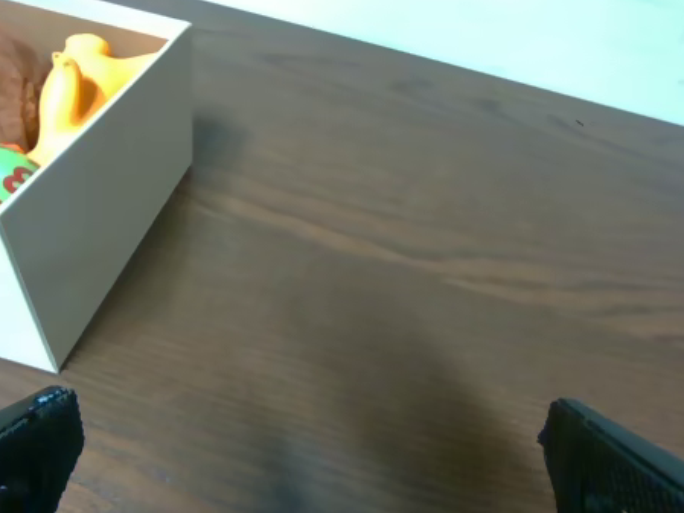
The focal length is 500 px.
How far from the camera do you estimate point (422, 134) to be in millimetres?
452

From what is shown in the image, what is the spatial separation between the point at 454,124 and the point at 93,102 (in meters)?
0.328

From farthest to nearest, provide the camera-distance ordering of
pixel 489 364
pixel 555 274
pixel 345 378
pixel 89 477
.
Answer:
pixel 555 274 > pixel 489 364 > pixel 345 378 > pixel 89 477

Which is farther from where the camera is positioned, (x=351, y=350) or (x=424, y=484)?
(x=351, y=350)

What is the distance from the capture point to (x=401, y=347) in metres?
0.284

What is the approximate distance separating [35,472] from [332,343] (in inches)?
8.00

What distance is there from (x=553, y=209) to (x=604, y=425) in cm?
35.7

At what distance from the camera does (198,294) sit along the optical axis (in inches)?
11.04

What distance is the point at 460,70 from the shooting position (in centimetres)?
56.7

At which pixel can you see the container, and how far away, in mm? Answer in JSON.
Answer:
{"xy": [69, 241], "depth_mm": 210}

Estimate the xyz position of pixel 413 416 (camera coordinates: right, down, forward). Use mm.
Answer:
(36, 82, 256)

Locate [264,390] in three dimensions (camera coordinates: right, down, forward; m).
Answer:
(-0.040, 0.068, 0.248)

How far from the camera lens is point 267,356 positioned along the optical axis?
26.2 centimetres

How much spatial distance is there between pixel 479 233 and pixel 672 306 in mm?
139

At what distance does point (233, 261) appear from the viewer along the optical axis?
302 millimetres

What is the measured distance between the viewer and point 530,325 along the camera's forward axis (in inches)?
12.50

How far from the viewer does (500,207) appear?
399 millimetres

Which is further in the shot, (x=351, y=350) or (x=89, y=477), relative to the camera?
(x=351, y=350)
